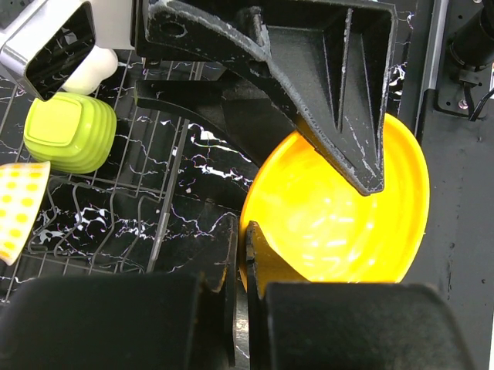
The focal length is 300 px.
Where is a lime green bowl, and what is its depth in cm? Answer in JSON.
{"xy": [69, 129], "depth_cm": 34.5}
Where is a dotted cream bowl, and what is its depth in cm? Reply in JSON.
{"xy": [23, 180], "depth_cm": 30.2}
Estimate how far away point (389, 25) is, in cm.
12.5
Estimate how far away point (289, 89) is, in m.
0.116
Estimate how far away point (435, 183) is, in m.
0.405
